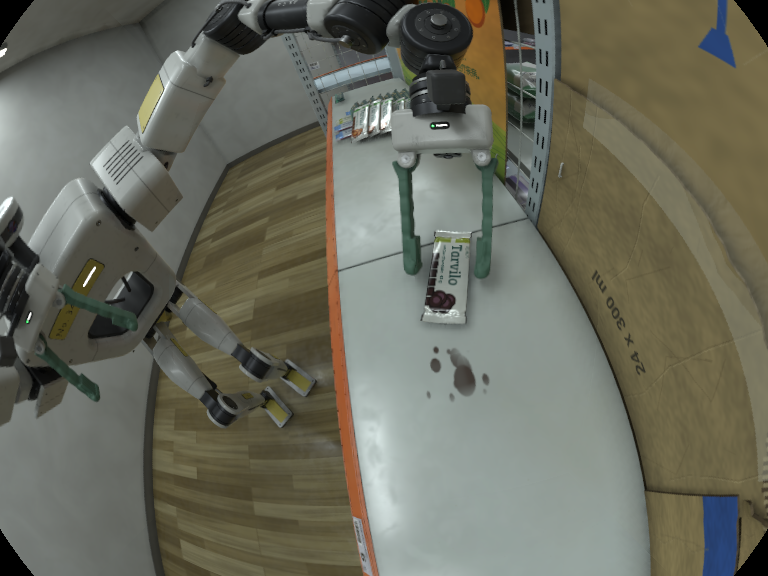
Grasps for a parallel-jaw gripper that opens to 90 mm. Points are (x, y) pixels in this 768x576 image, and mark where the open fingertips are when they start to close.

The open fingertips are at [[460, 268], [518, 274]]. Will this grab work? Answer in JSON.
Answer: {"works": false, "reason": "finger_hits_object"}

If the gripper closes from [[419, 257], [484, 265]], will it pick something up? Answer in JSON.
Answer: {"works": true}

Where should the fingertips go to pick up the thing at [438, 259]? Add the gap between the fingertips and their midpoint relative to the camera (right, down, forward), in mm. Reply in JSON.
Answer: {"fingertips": [[421, 272], [478, 275]], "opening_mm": 67, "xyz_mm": [77, -17, 314]}

